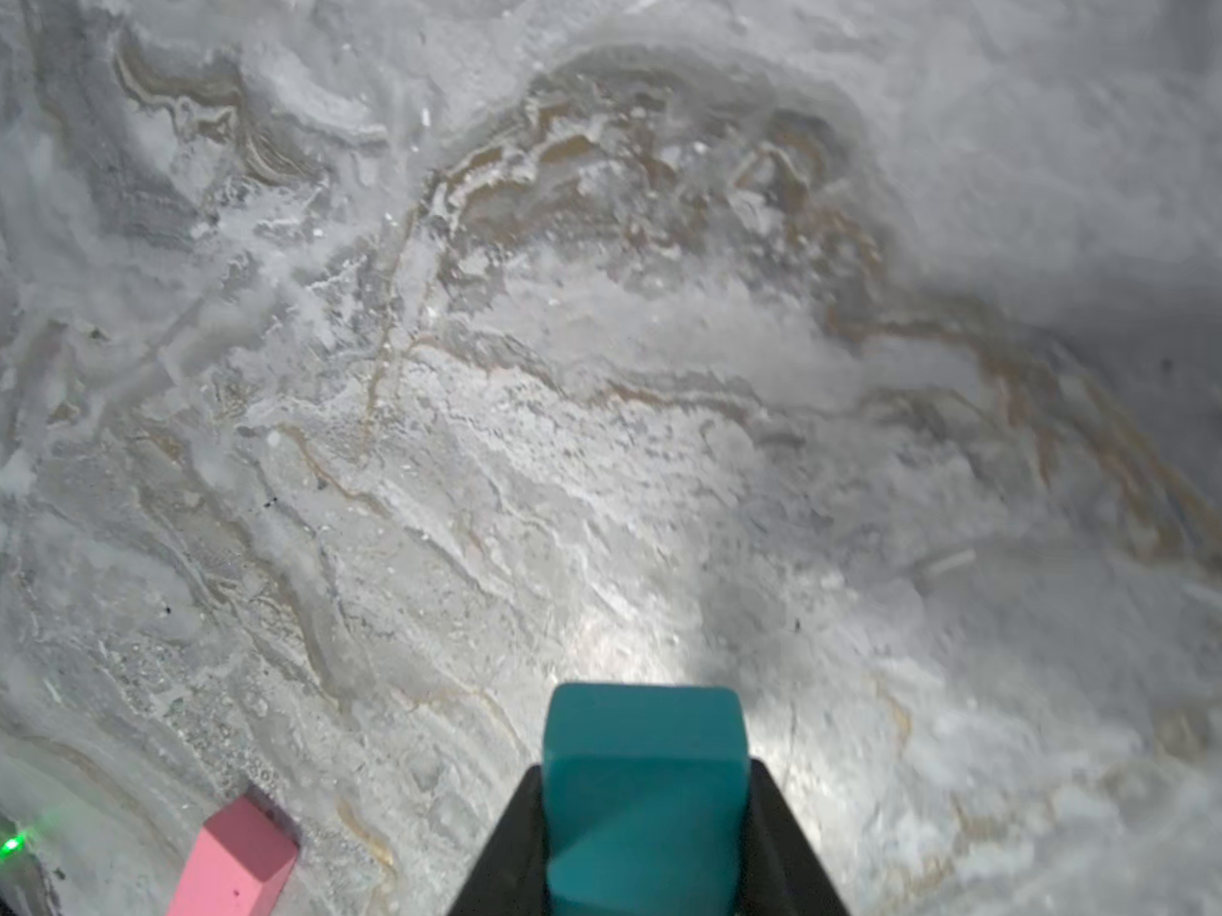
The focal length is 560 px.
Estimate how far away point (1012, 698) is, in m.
0.126
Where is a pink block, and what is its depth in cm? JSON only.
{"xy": [242, 858], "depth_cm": 17.7}
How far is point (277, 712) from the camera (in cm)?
18.1
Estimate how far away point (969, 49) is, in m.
0.114
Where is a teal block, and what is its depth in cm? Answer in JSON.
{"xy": [643, 761], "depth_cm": 7.7}
